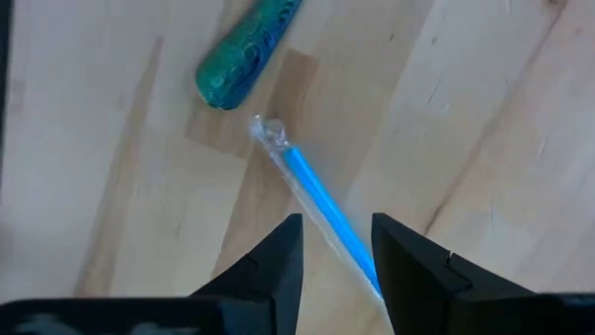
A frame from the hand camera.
Prompt: Measured only along the gripper's pointing direction, how far away from the fingertips is the spoon handle at [248, 53]?
Response: 1.2 inches.

Prompt: Say whether the arm needs to shift left or right to align with the spoon handle at [248, 53].
Response: Left.

Prompt: Along the gripper frame's vertical axis, how far is the spoon handle at [248, 53] from where the gripper points?
Response: Up 2.2 inches.

